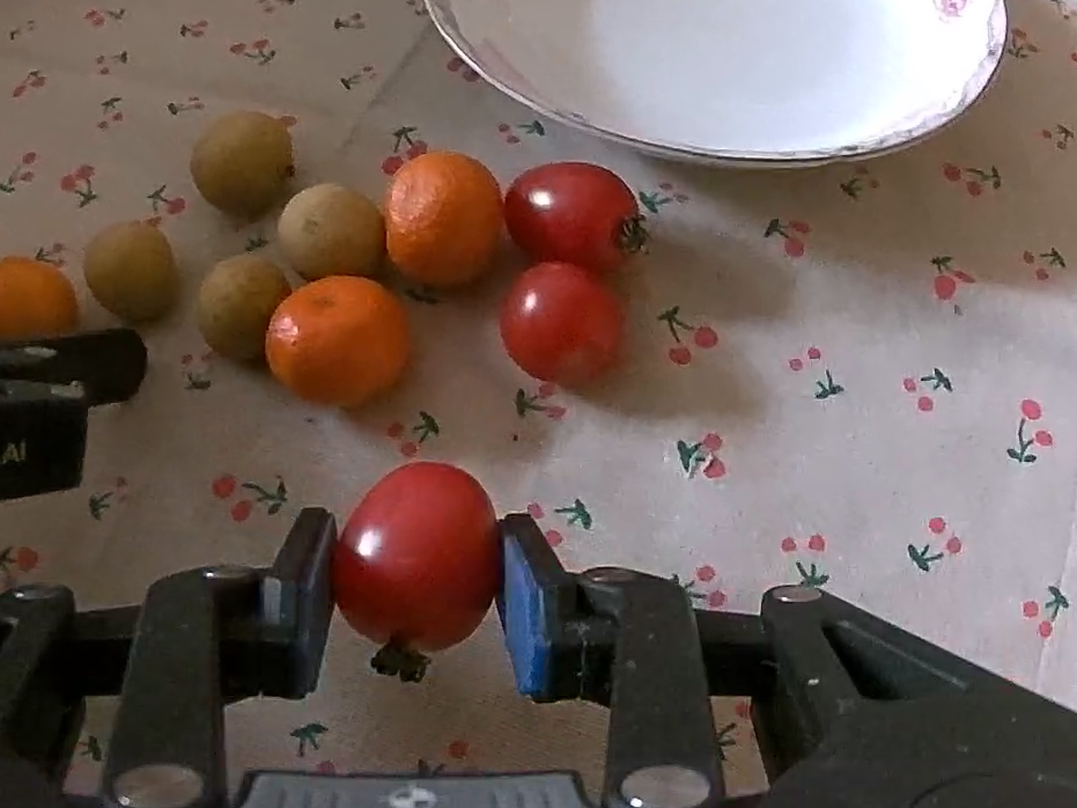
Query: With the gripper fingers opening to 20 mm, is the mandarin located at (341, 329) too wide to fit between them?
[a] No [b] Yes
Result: b
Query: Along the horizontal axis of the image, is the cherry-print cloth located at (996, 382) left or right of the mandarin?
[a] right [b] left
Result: a
